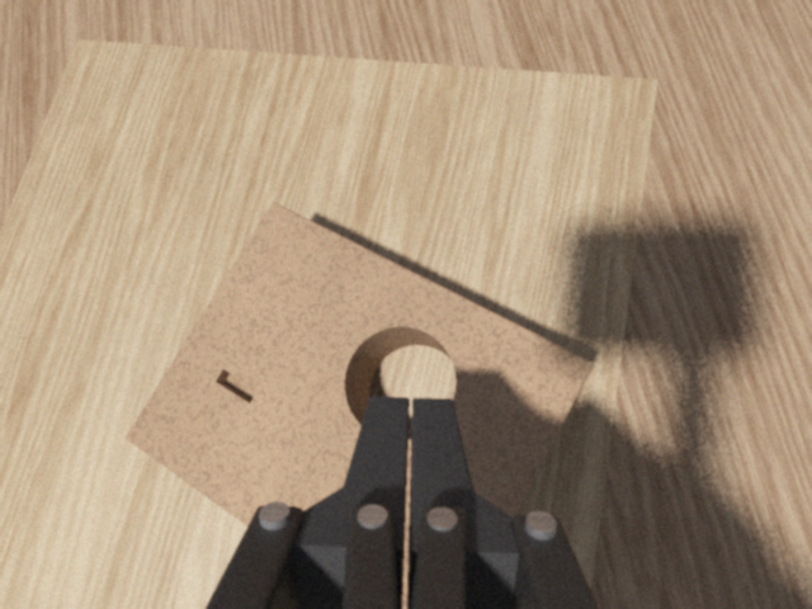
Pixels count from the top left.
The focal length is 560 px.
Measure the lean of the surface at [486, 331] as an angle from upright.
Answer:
90 deg
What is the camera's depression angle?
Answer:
72 deg
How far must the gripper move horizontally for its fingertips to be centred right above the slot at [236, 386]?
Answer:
0.07 m
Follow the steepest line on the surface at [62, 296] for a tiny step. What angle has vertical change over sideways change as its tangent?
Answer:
0 deg
